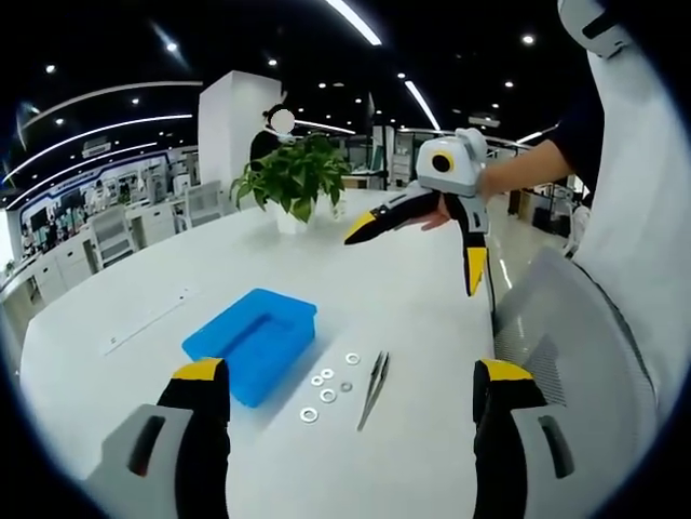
### Would you say the spot at column 387, row 75 is behind the potted plant at column 294, row 184, depth-wise, from the camera's view? (Y/N)
Y

### depth from camera for the spot at column 380, row 423
(in meters)
approximately 0.20 m

### Find the depth of the empty blue container at column 253, row 341. (in meters)
approximately 0.31 m

### Please tell me the depth of the spot at column 200, row 191 as seen from the camera. (in meters)
approximately 2.05 m

### How far apart are the spot at column 380, row 423 and the potted plant at column 294, row 184 in real space, point to point? (in meters)
approximately 0.63 m

### Does the spot at column 191, row 138 or the spot at column 248, row 84 sit farther from the camera?
the spot at column 191, row 138

### From the camera, how far is the spot at column 444, row 213? (in meters)
approximately 0.28 m

### Give me the range from the camera to the spot at column 203, row 103. (in meters)
approximately 2.46 m

